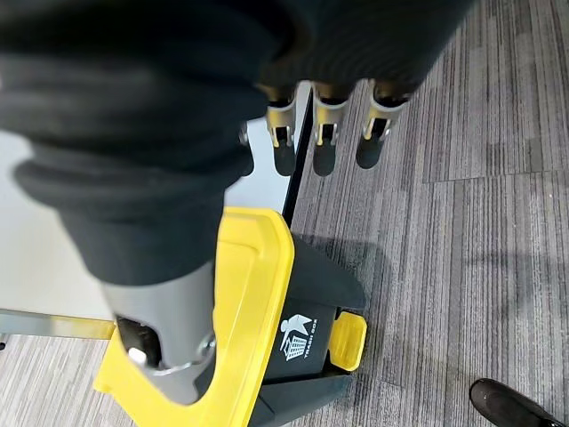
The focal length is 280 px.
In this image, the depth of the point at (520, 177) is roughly 57.6 cm.
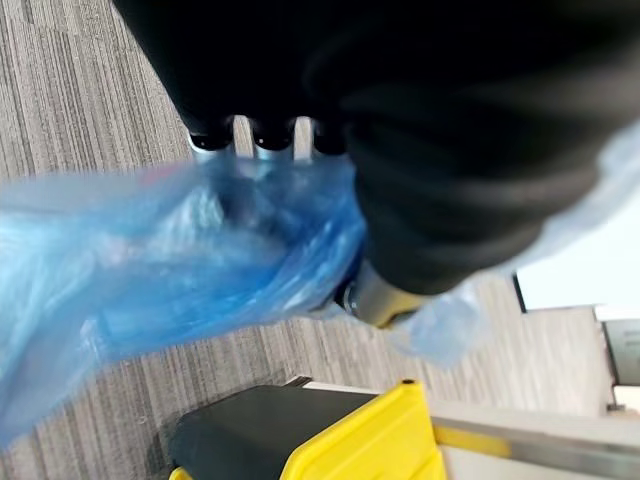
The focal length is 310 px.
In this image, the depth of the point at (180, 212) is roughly 14.4 cm.
